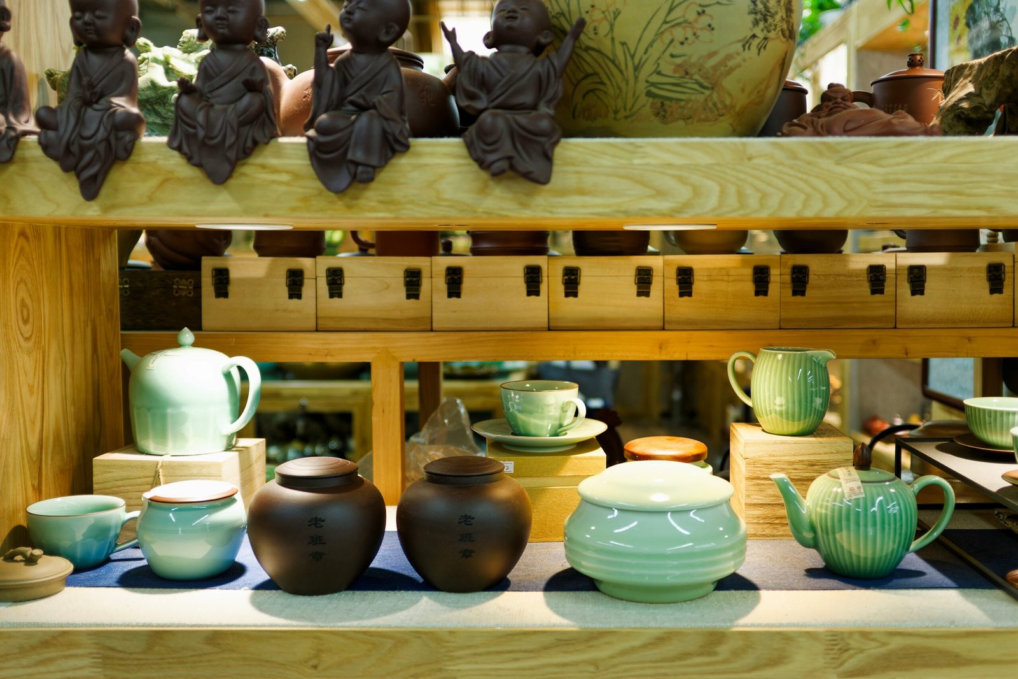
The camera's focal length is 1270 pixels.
- Of the two, the point at (600, 283) and the celadon teapot at (860, 517), which is closest to the camera?
- The celadon teapot at (860, 517)
- Is the distance from the camera to the small celadon jar at (655, 531) smaller than the distance from the camera to the wooden storage box at (169, 469)?
- Yes
- Could you work out the distance between the point at (600, 283) and the wooden storage box at (169, 469) in metres? Roughly is fine.
- About 0.55 m
- Which is at less depth: the point at (281, 244) or the point at (726, 58)?
- The point at (726, 58)
- Depth estimate for the celadon pot lid at (655, 486), please. Use metres. Roughly is fine.
- About 1.09 m
